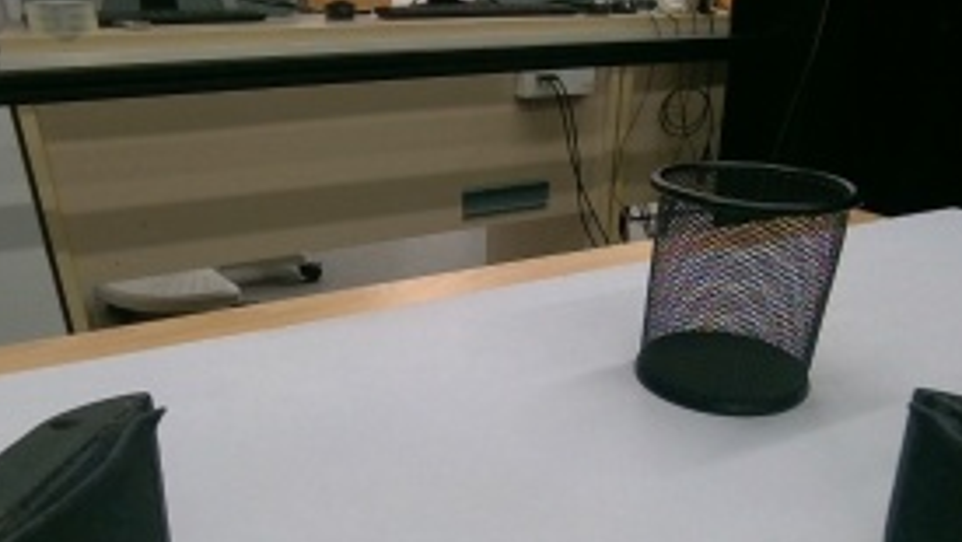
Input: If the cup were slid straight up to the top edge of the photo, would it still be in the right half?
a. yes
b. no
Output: a
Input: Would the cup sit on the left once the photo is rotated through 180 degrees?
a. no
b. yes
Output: b
